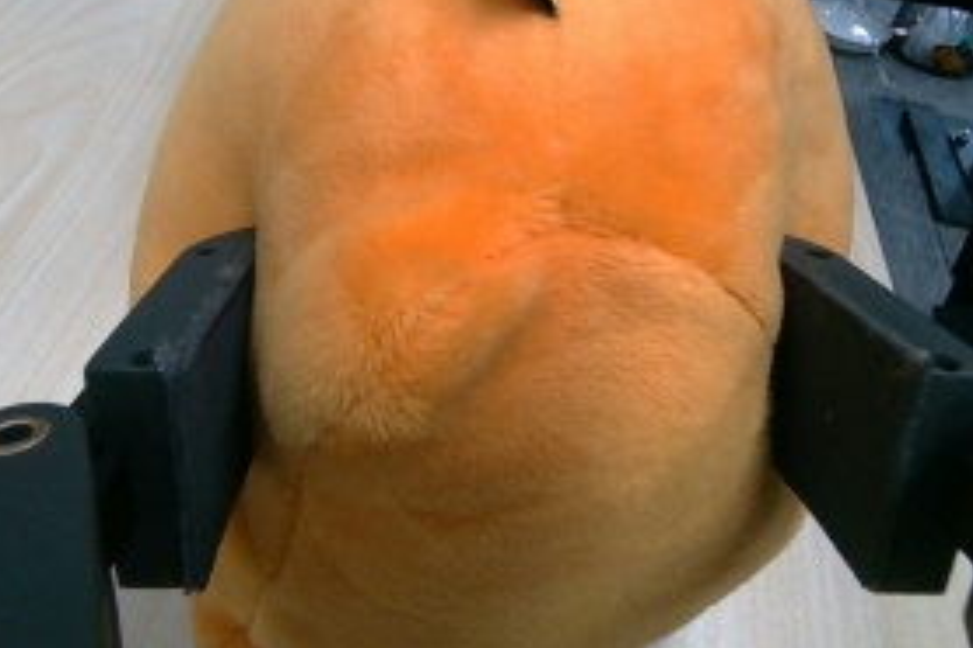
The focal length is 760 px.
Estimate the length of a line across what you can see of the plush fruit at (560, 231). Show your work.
Physical size ≈ 10.2 cm
Opposite edges: (138, 231), (848, 231)
Apparent size = 848 - 138 = 710 px
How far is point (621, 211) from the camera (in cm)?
7.0
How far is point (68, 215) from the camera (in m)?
0.190
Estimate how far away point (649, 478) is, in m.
0.070
